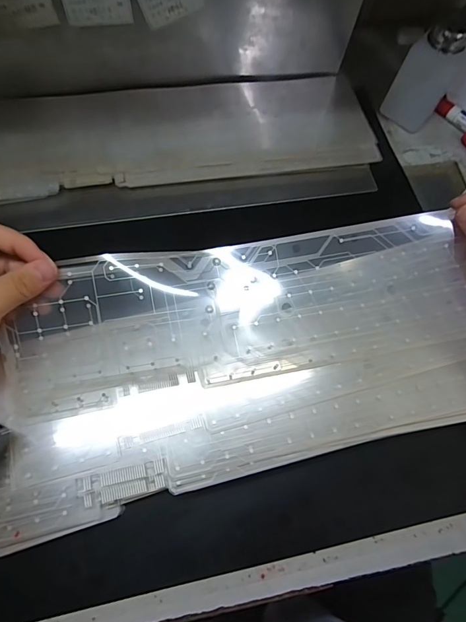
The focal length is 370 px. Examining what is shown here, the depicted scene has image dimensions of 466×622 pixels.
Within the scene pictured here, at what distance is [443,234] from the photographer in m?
0.32

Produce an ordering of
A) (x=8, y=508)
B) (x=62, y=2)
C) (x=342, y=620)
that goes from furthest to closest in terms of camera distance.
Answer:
(x=342, y=620) > (x=62, y=2) > (x=8, y=508)

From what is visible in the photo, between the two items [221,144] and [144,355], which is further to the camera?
[221,144]

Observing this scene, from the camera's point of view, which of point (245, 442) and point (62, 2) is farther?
point (62, 2)

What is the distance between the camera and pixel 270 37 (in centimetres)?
42.4

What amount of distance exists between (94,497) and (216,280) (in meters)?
0.19

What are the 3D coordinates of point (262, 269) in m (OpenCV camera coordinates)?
(0.025, -0.034, 0.315)

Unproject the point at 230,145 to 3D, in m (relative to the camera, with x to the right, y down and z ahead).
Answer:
(-0.003, -0.175, 0.412)

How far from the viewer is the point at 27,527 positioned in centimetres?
24.7

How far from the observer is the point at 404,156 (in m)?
0.45

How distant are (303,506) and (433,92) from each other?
18.26 inches

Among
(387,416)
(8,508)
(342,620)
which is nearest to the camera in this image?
(8,508)

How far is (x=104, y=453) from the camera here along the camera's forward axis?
0.27 metres

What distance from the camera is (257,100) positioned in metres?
0.45

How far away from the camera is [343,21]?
1.402 feet

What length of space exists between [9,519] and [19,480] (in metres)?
0.03

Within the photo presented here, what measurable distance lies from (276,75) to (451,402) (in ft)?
1.35

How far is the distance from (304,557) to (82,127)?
0.47 m

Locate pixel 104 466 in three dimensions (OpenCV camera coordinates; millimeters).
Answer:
(-94, 114, 264)

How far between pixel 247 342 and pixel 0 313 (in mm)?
180

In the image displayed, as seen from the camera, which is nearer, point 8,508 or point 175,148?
point 8,508

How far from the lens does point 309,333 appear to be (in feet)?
1.02

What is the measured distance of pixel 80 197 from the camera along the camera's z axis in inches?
15.27
